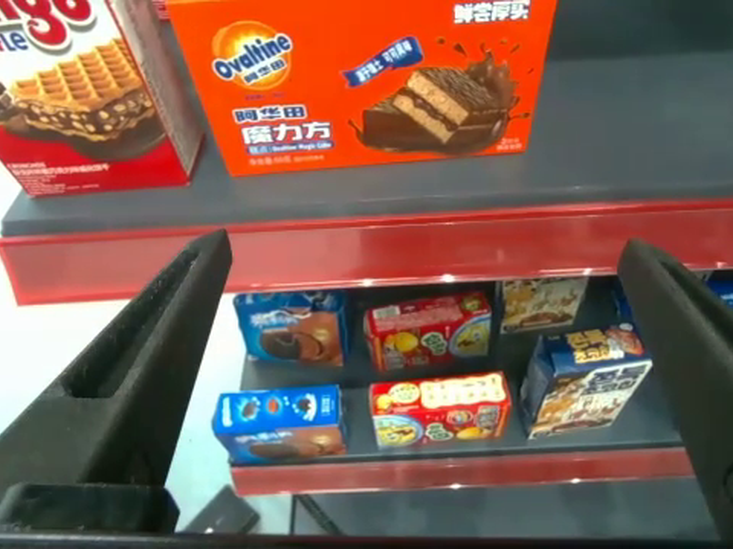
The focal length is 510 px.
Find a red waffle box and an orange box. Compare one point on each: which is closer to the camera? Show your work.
Red waffle box: pixel (448, 409), depth ≈ 53.5 cm
Orange box: pixel (342, 83), depth ≈ 23.7 cm
Depths: 23.7 < 53.5
Answer: orange box
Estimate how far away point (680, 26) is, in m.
0.378
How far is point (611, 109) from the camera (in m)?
0.308
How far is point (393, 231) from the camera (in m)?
0.256
